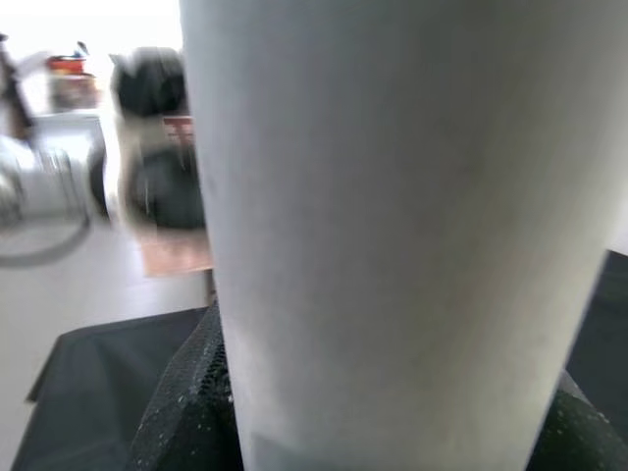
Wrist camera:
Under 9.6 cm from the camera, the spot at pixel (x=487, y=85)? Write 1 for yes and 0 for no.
1

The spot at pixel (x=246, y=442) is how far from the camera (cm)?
6.4 cm

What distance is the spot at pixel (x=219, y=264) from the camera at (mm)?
62 mm

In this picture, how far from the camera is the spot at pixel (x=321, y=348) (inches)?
2.1 in

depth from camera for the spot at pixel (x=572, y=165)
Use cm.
4.5 cm

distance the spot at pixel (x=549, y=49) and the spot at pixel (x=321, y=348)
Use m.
0.044 m

